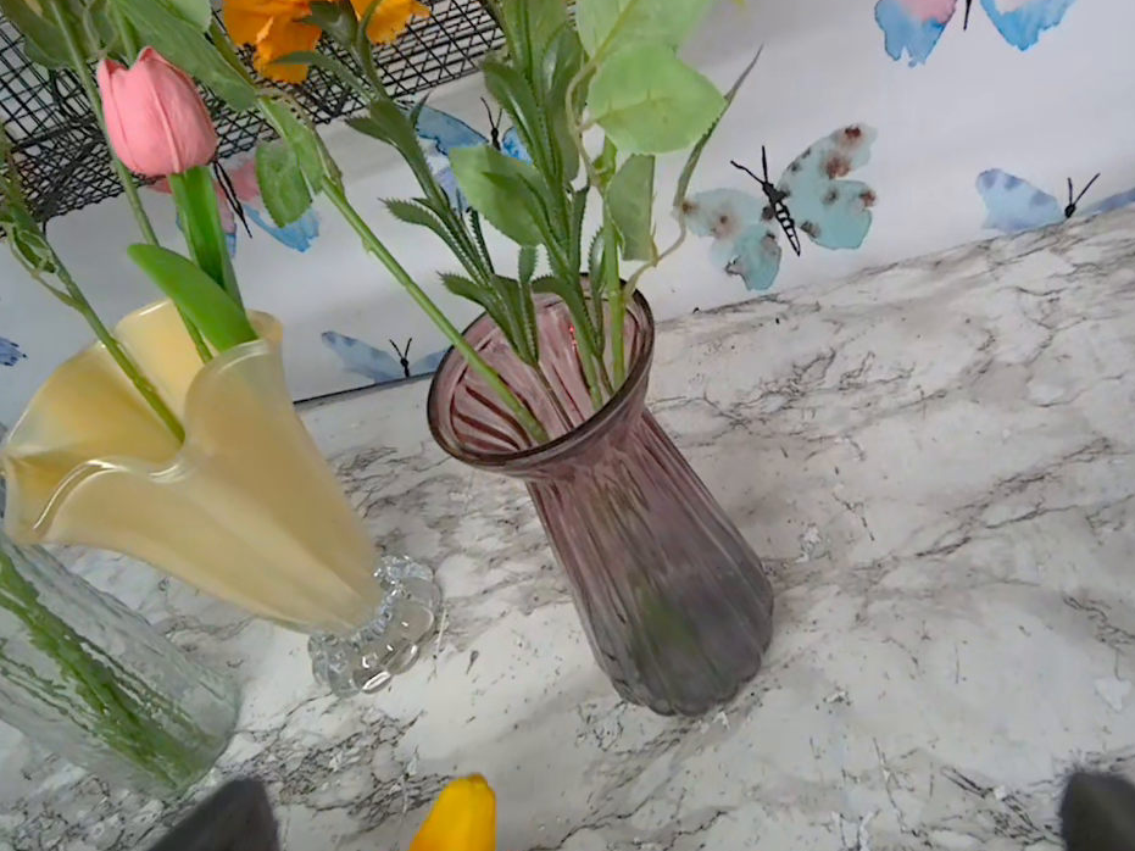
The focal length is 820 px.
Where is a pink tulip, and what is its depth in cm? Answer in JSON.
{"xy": [160, 124], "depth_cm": 31.7}
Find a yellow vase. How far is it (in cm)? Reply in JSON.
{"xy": [224, 506], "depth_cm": 38.2}
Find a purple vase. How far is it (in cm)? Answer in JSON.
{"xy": [663, 572], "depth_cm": 37.5}
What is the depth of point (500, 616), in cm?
51.9
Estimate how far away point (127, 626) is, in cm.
47.2
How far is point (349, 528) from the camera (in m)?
0.470
